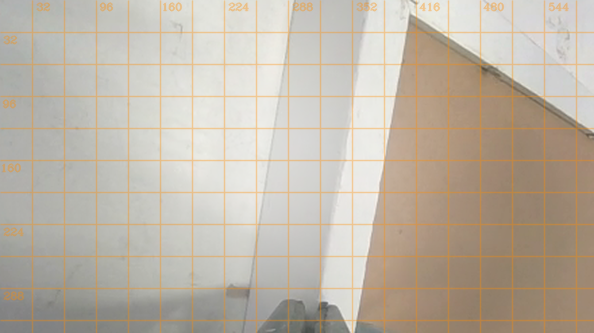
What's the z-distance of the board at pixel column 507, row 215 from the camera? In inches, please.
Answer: about 9.8 inches
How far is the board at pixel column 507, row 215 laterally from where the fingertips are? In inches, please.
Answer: 3.1 inches to the right
